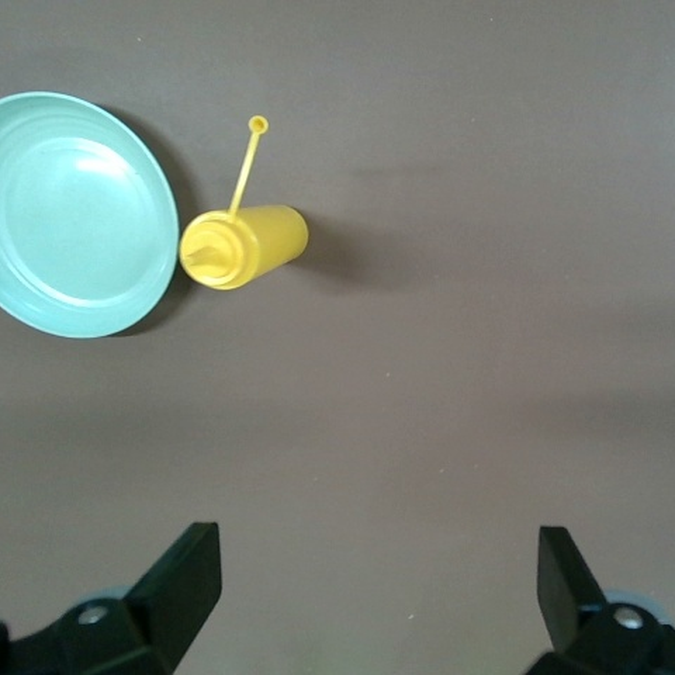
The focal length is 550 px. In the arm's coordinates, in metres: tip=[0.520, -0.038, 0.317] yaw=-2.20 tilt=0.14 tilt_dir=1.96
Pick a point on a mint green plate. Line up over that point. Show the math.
Mint green plate: at (71, 207)
Spot straight below the gripper: (430, 323)
Error right in the image: about -0.306 m
Error up in the image: about 0.104 m
Image right, in the arm's axes = (cos(yaw), sin(yaw)) = (cos(-2.20), sin(-2.20)) = (-0.589, -0.808)
Image up, in the arm's axes = (-sin(yaw), cos(yaw)) = (0.808, -0.589)
Move = error right * image right + error up * image up = -0.306 * (-0.589, -0.808) + 0.104 * (0.808, -0.589) = (0.264, 0.186) m
Target = tip + move = (0.520, -0.038) + (0.264, 0.186) = (0.784, 0.148) m
Length of the move = sqrt(0.264^2 + 0.186^2) = 0.323 m
Lined up before the move (within 0.02 m)? 0.323 >= 0.02, so no
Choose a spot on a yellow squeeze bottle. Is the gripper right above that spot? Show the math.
Yellow squeeze bottle: at (229, 246)
Spot straight below the gripper: (430, 323)
Error right in the image: about -0.110 m
Error up in the image: about 0.077 m
Image right, in the arm's axes = (cos(yaw), sin(yaw)) = (cos(-2.20), sin(-2.20)) = (-0.589, -0.808)
Image up, in the arm's axes = (-sin(yaw), cos(yaw)) = (0.808, -0.589)
Move = error right * image right + error up * image up = -0.110 * (-0.589, -0.808) + 0.077 * (0.808, -0.589) = (0.127, 0.044) m
Target = tip + move = (0.520, -0.038) + (0.127, 0.044) = (0.647, 0.006) m
Length of the move = sqrt(0.127^2 + 0.044^2) = 0.134 m
Lined up (within 0.02 m)? 0.134 >= 0.02, so no
